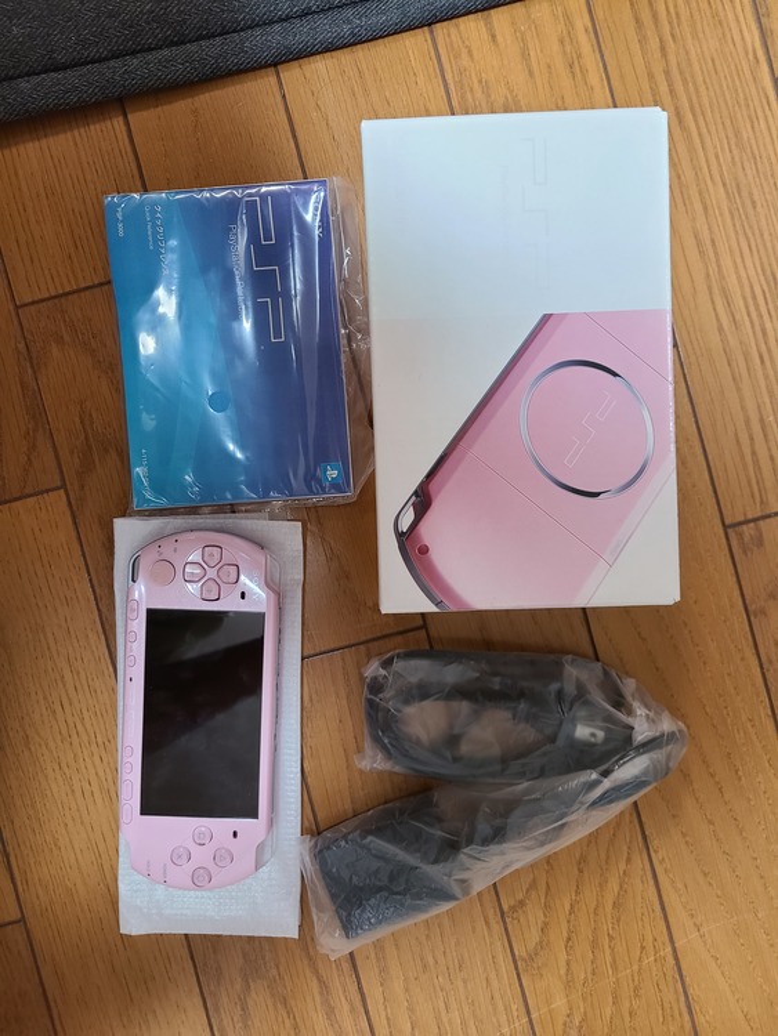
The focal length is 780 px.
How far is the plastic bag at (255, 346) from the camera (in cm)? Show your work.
Edges: (243, 185), (243, 504)
Physical span ≈ 15.1 cm
Span in the image = 504 − 185 = 319 px
Depth = focal length × physical span / span in the image = 780 × 15.1 / 319 = 36.9 cm
